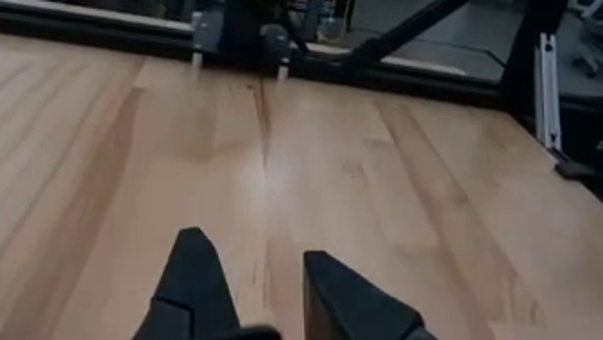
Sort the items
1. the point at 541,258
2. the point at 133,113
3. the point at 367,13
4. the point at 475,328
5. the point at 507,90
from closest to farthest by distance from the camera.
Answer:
the point at 475,328, the point at 541,258, the point at 133,113, the point at 507,90, the point at 367,13

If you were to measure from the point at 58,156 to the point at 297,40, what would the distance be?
1.269 ft

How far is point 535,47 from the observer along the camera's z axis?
74.7 cm

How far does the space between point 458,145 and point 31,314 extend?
1.561 feet

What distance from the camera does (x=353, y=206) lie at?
475 millimetres

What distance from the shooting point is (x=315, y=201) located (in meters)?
0.472

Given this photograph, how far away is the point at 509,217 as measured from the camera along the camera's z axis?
0.513m

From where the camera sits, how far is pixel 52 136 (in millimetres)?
483

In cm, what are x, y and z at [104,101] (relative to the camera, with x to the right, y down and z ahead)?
(-19.7, -6.9, 56.9)

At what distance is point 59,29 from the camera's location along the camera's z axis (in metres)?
0.703

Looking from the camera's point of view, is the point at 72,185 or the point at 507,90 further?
the point at 507,90

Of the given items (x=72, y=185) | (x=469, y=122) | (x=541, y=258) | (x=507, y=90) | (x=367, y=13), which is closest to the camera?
(x=72, y=185)

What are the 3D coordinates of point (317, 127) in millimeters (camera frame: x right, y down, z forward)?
(16, -44, 612)

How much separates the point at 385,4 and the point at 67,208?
4205 mm

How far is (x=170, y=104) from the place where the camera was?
0.592m

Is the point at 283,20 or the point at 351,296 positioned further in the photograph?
the point at 283,20

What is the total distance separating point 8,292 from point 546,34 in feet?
2.226

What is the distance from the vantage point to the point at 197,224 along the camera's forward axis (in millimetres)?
409

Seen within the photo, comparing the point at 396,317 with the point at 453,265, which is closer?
the point at 396,317

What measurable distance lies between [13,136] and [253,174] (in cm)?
20.2

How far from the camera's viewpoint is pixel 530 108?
0.774m

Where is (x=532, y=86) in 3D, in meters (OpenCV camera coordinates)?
(0.297, -0.107, 0.765)

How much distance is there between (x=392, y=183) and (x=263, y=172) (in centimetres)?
11.9
